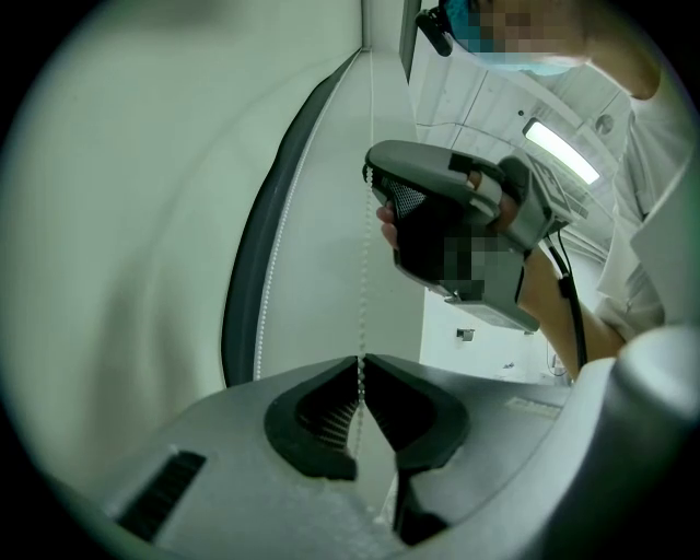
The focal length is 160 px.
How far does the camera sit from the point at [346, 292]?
That's 218 mm.
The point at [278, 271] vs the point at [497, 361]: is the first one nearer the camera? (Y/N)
Y.
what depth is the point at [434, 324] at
Its depth is about 1585 mm.
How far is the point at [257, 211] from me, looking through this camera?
214 mm.
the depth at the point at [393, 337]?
201 mm or so.
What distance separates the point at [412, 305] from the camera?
Roughly 207 mm.
